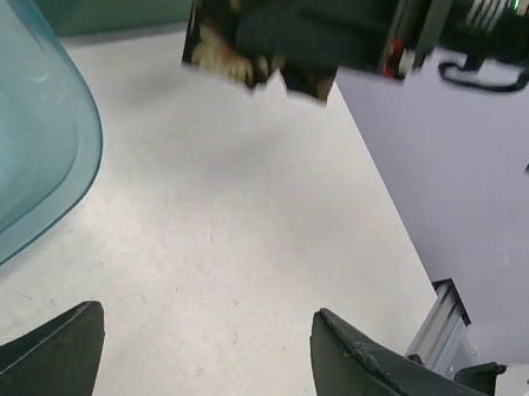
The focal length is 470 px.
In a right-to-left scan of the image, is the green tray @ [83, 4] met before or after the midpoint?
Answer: after
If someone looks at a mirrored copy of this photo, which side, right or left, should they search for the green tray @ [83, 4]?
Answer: right
